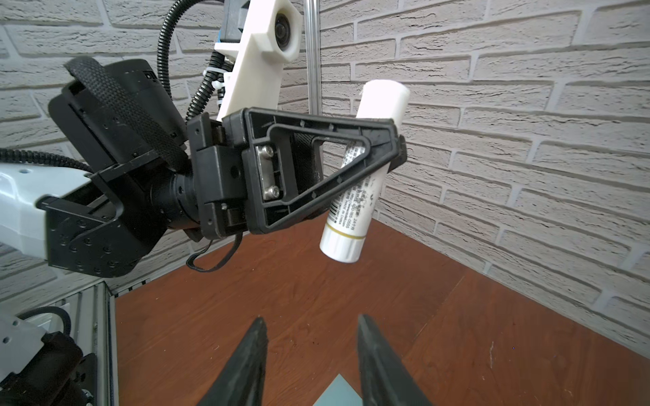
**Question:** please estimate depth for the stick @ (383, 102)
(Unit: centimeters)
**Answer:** about 11.2 centimeters

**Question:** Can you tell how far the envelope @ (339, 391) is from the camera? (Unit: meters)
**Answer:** about 0.362 meters

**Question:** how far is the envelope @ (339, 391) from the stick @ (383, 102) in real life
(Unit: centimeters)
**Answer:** about 41.7 centimeters

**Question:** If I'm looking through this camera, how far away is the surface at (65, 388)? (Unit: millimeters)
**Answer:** about 310 millimeters

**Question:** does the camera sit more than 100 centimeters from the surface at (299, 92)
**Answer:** no

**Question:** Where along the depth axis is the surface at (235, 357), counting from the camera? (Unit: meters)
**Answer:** about 0.071 meters

